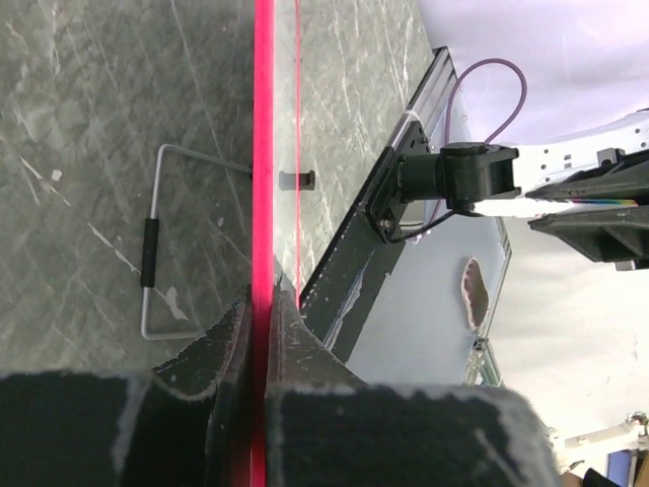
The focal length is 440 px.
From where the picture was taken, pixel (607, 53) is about 26.9 inches away.
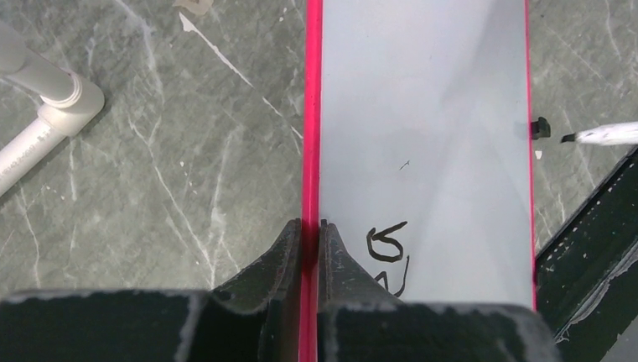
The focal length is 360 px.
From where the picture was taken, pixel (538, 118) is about 15.0 inches away.
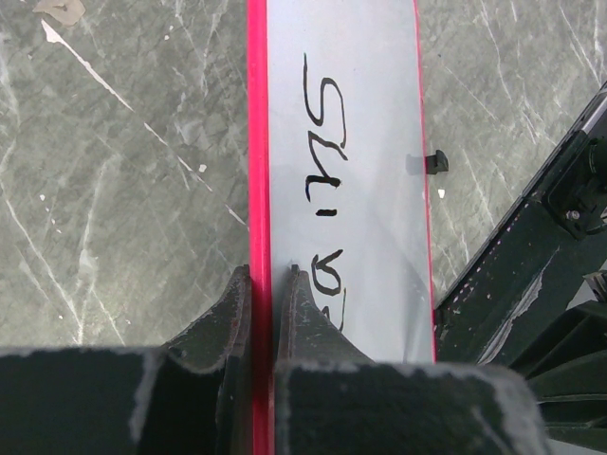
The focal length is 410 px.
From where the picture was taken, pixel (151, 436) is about 1.4 inches away.
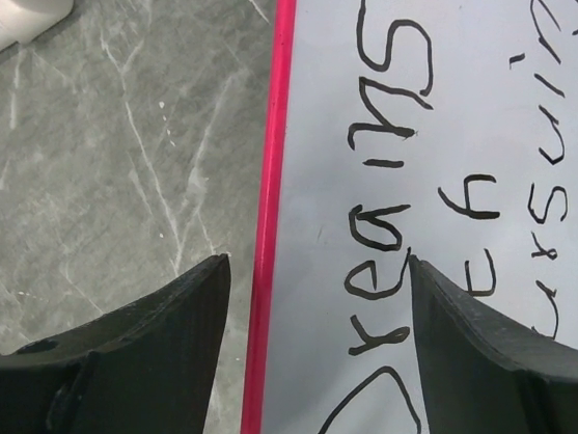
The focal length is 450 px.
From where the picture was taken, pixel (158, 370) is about 3.7 inches away.
